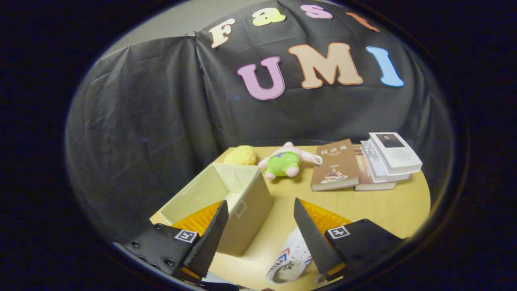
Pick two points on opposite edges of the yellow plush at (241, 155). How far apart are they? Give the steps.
Actual size ~ 15.5 cm
Opposite edges: (225, 155), (256, 155)
Size in the image = 256 - 225 = 31 px
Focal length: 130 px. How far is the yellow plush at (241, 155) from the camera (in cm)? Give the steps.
Distance = focal length * actual size / size in the image = 130 * 15.5 / 31 = 65.0 cm
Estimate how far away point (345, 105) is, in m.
0.604
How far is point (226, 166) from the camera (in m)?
0.399
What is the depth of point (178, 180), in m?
0.816
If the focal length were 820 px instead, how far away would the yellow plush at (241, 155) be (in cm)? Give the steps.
Distance = focal length * actual size / size in the image = 820 * 15.5 / 31 = 410.0 cm
